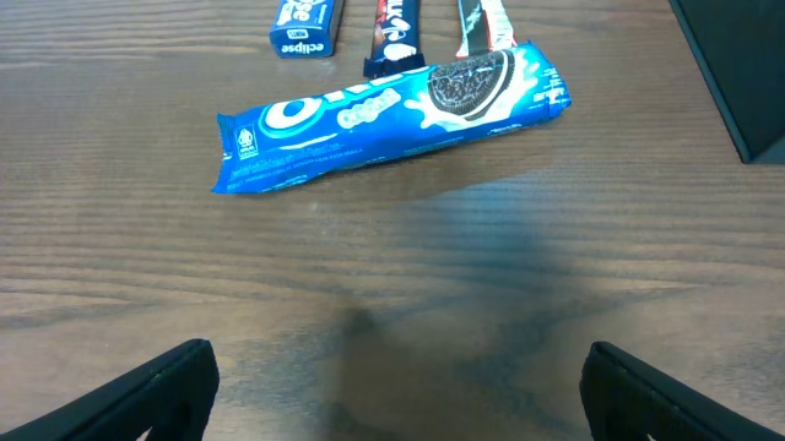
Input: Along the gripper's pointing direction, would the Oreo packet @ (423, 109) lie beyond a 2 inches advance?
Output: yes
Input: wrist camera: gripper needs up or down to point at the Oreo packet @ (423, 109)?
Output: up
